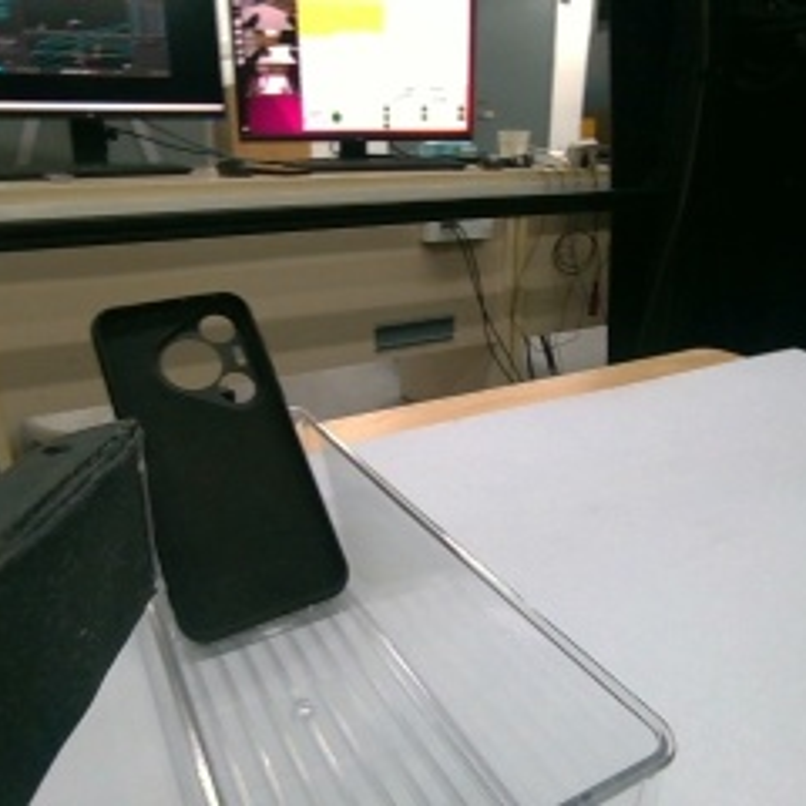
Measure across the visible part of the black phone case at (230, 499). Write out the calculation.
Actual span: about 16.6 cm
Endpoints: (164, 301), (271, 620)
Apparent span = sqrt((271 - 164)^2 + (620 - 301)^2) = 336 px
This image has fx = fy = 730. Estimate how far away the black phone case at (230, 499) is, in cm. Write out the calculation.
Distance from the camera = focal length * actual span / apparent span = 730 * 16.6 / 336 = 36.1 cm
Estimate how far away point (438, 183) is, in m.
1.638
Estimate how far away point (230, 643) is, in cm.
31.0
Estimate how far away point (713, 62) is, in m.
1.378
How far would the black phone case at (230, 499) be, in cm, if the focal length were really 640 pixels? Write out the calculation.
Distance from the camera = focal length * actual span / apparent span = 640 * 16.6 / 336 = 31.6 cm
